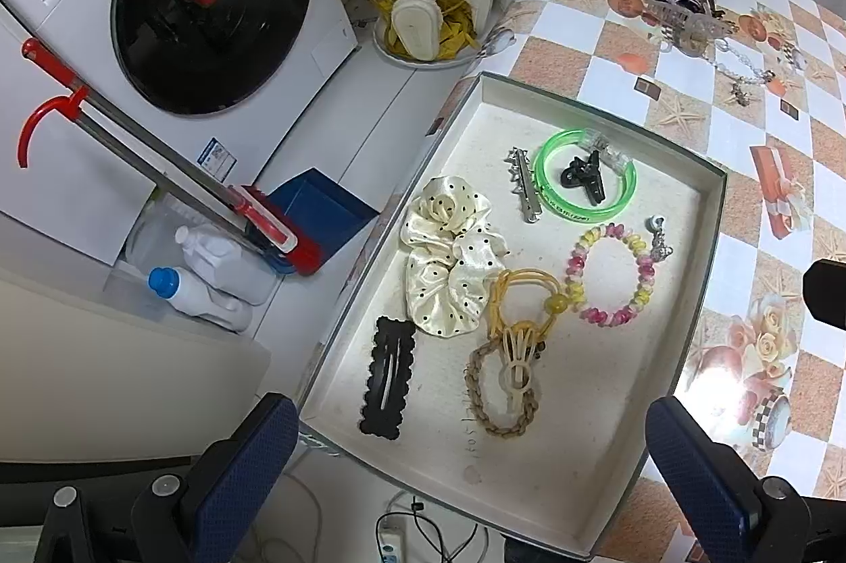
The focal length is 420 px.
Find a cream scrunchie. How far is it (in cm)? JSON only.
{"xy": [455, 256], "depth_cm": 25.4}
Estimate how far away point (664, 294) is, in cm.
27.8
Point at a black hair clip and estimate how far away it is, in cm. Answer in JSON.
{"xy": [395, 335], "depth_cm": 27.3}
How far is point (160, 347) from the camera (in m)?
0.519
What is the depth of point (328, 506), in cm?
75.9
